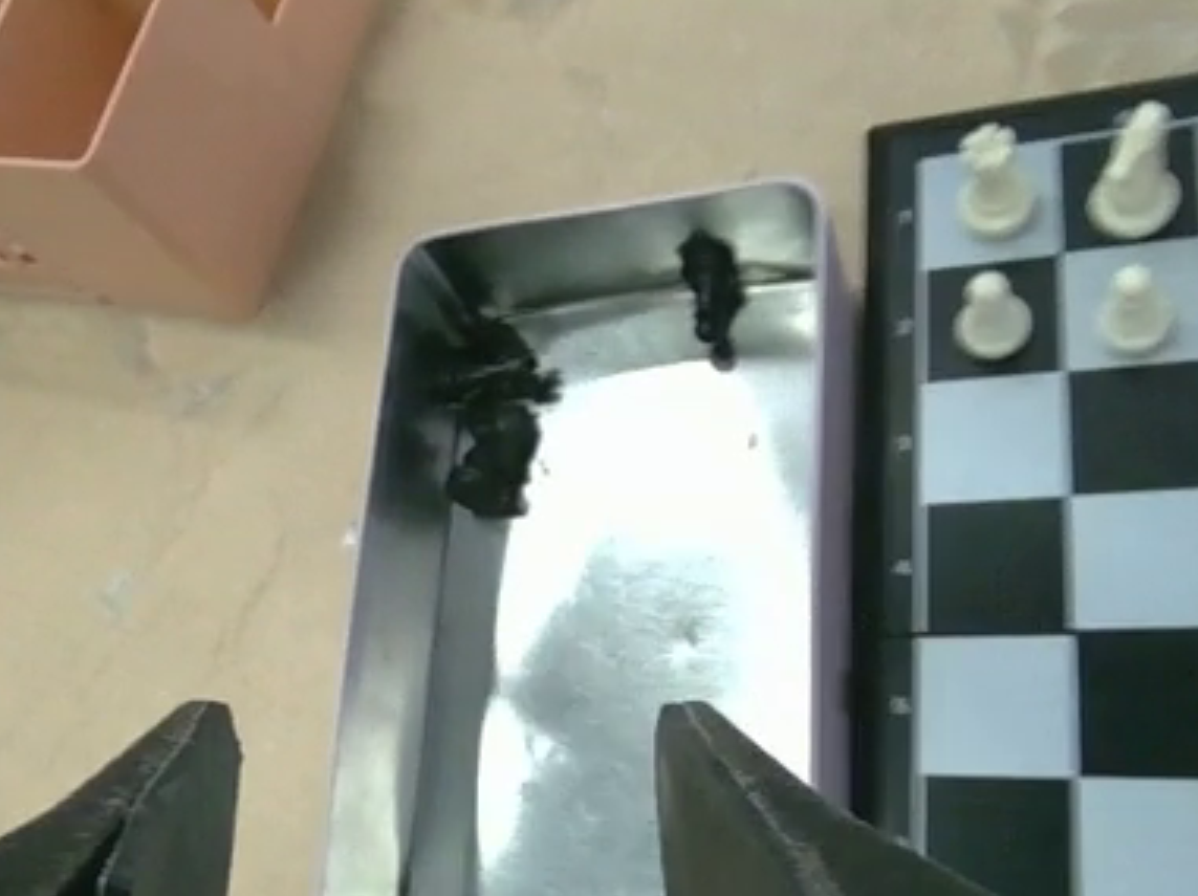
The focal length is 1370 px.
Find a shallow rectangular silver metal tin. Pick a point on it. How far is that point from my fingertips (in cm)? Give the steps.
Where the fingertips would meet: at (444, 731), depth ≈ 15.0 cm
Shallow rectangular silver metal tin: at (624, 602), depth ≈ 36.1 cm
Ahead = object depth - fingertip depth = 36.1 - 15.0 = 21.1 cm
Right of the fingertips ≈ 4.5 cm
Down from the fingertips ≈ -1.3 cm
Distance = sqrt(ahead^2 + right^2 + down^2) = sqrt(21.1^2 + 4.5^2 + (-1.3)^2) = 21.6 cm
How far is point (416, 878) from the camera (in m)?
0.358
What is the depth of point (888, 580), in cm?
31.9
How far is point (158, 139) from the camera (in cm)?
39.4
